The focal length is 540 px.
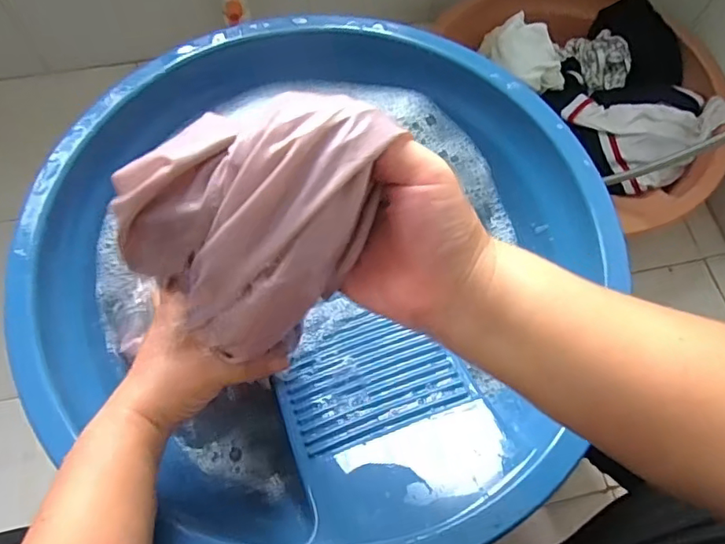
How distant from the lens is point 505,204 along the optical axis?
552mm

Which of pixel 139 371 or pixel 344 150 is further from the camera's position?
pixel 139 371

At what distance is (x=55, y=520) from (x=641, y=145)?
834 mm

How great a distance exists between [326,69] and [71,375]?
1.230 feet

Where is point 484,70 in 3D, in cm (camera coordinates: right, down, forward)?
(11.7, -19.5, 51.7)

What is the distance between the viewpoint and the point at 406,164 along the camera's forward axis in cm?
23.9

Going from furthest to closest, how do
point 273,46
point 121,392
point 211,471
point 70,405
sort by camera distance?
point 273,46 → point 211,471 → point 70,405 → point 121,392

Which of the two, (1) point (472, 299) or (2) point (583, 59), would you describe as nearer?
(1) point (472, 299)

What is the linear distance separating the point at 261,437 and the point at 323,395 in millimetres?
70

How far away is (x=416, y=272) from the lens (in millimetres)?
253

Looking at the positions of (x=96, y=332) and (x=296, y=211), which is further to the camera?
(x=96, y=332)

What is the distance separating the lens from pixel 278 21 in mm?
522

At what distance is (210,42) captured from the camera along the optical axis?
0.521 m

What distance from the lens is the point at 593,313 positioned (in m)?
0.248

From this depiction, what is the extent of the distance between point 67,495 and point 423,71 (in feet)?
1.528

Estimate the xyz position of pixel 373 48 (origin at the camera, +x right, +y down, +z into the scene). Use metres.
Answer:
(0.011, -0.226, 0.538)

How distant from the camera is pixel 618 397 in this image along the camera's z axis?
0.248 m

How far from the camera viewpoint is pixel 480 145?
21.84 inches

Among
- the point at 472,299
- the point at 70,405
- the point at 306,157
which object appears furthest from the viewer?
the point at 70,405

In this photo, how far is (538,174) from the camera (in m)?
0.512

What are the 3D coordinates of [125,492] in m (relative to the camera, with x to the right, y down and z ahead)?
(-0.133, 0.123, 0.299)

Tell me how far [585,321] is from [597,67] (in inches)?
31.00

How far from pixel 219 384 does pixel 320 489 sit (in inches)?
4.46
